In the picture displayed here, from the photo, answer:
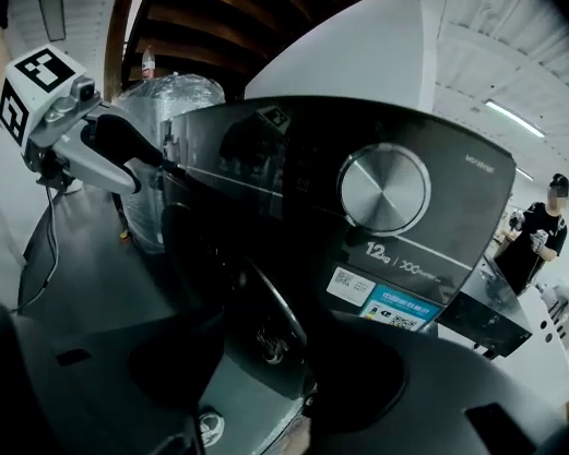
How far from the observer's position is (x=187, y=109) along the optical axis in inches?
21.94

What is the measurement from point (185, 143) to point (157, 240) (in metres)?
0.70

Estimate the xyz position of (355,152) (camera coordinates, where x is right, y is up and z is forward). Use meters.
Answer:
(0.054, 0.056, 0.115)

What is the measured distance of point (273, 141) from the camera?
150 millimetres

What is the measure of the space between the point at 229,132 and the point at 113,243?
1656 millimetres

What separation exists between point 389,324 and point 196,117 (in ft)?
1.20

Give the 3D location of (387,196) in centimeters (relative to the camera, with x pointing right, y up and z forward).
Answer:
(7.1, 2.1, 10.7)

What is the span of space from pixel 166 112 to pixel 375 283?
0.85 metres

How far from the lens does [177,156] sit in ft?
0.86

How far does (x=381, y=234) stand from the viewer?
11.6 cm

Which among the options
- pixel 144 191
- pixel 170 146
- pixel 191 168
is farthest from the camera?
pixel 144 191

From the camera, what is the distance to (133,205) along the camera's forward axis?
2.135ft

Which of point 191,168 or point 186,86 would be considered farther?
point 186,86

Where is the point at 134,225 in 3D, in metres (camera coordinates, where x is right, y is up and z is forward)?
(-0.841, 0.014, 0.714)

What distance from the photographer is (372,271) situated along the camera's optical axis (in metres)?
0.14

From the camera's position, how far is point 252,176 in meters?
0.18

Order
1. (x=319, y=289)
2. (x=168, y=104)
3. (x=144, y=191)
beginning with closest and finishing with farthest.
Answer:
(x=319, y=289)
(x=168, y=104)
(x=144, y=191)

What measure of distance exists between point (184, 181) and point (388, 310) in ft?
1.14

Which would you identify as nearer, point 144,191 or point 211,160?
point 211,160

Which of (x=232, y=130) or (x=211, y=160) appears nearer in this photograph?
(x=232, y=130)

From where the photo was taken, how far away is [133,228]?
2.453 ft

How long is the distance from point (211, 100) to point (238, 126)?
0.75m

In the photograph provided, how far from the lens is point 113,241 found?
1.01 m
